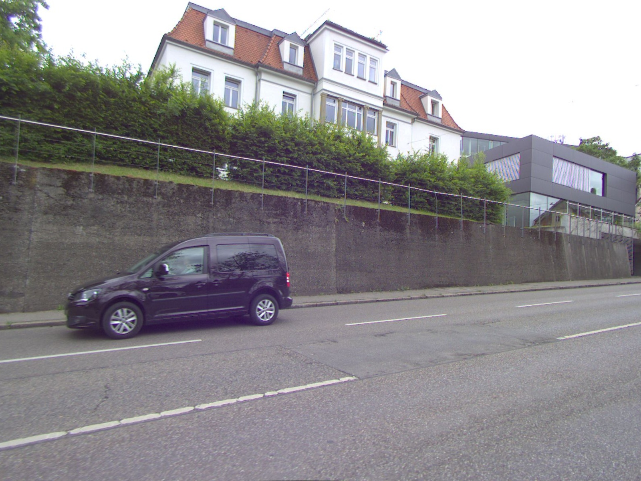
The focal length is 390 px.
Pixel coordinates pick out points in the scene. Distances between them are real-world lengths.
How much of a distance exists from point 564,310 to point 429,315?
12.3 feet

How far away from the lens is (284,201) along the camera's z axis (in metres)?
12.8

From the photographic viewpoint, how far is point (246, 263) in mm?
7938

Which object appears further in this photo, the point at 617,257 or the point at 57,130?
the point at 617,257

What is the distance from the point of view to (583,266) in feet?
75.4

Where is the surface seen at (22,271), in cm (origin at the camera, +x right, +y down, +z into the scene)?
(-690, 68, 885)

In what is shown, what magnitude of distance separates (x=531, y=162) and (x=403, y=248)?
21.5 metres

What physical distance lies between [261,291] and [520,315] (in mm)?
5872

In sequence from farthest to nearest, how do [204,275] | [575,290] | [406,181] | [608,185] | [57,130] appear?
[608,185] → [406,181] → [575,290] → [57,130] → [204,275]

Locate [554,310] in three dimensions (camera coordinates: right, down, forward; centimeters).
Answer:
(564, 163, 976)

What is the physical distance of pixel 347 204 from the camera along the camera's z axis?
1433cm

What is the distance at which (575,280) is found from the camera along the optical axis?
64.2 ft

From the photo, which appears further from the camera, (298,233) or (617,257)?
(617,257)

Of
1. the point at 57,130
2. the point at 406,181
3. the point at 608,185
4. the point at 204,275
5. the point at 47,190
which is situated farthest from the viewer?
the point at 608,185

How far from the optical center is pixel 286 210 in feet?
42.3

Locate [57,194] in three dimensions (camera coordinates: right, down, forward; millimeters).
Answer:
(-6486, -1082, 9467)

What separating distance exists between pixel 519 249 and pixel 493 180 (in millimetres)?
5183

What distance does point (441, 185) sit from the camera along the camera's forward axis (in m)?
20.5

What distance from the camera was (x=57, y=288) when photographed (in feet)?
30.2

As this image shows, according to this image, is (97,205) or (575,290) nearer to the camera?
(97,205)

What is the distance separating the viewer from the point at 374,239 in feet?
48.8

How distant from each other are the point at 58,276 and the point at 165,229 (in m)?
2.76

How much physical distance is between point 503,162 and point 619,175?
48.1 ft
